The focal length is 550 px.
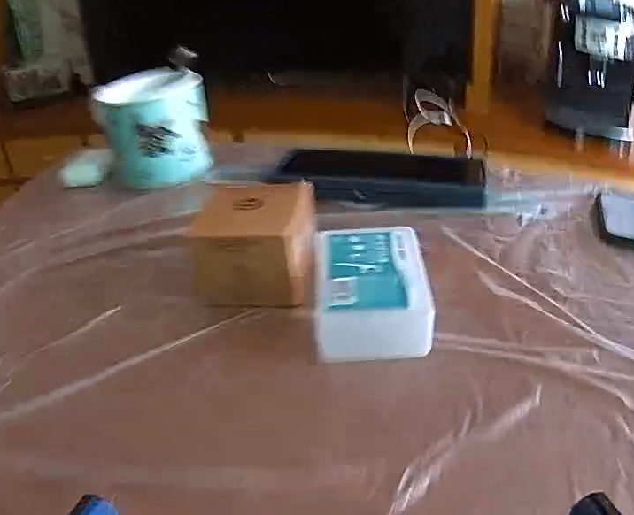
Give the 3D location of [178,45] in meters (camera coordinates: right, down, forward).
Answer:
(-0.422, -0.660, 1.549)

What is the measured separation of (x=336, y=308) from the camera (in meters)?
0.246

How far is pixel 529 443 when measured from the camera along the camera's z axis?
0.201m

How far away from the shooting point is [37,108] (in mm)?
1962

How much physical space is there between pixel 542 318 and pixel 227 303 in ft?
0.551

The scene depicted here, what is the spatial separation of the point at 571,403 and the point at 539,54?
1590mm

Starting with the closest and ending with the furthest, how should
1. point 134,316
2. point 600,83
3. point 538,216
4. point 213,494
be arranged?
point 213,494 → point 134,316 → point 538,216 → point 600,83

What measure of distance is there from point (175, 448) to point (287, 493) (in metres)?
0.055

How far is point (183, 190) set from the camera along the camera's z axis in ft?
1.375

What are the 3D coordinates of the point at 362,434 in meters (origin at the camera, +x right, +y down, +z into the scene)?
(0.019, 0.072, 0.215)

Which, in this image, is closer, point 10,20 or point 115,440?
point 115,440

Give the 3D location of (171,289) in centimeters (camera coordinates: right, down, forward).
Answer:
(-8.5, 1.7, 31.1)

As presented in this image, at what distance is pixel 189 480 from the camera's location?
0.663 ft

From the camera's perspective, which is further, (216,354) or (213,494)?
(216,354)

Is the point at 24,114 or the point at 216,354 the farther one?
the point at 24,114

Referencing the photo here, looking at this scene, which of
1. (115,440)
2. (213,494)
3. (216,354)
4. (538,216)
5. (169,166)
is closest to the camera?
(213,494)

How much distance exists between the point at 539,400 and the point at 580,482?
45mm

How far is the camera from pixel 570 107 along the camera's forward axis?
119.6cm

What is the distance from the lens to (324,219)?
35.9cm

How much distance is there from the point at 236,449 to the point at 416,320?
97mm

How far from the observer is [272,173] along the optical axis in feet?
1.275

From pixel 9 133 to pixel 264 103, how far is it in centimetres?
105.1

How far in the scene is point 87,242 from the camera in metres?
0.371
